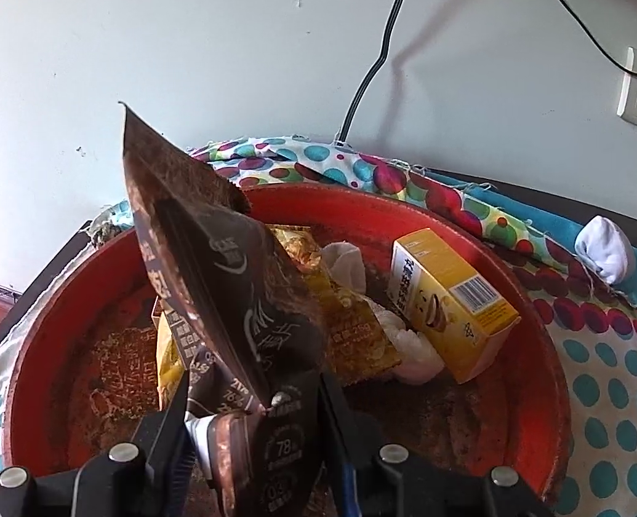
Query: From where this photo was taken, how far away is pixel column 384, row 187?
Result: roughly 34 centimetres
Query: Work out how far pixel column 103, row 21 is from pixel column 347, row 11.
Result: roughly 31 centimetres
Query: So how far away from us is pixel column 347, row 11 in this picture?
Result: roughly 32 centimetres
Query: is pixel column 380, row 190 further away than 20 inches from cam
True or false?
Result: false
